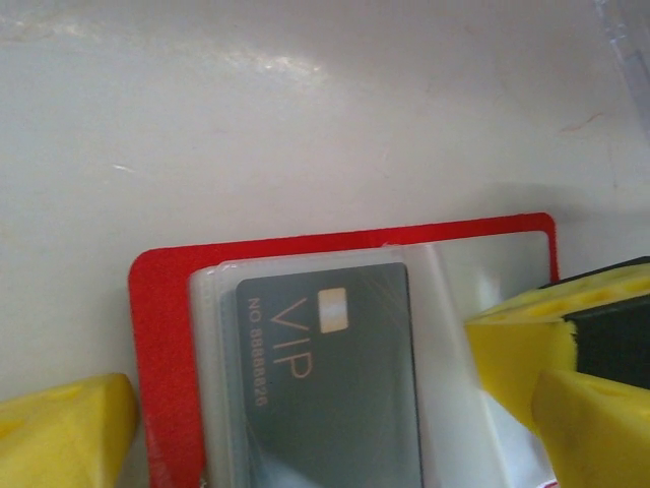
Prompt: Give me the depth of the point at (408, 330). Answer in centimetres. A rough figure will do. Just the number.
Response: 12

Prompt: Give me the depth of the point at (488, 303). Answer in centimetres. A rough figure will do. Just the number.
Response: 14

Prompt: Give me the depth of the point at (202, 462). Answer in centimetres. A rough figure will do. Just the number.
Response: 10

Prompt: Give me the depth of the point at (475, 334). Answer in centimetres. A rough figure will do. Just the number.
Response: 12

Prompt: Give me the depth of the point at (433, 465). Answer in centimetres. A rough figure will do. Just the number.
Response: 12

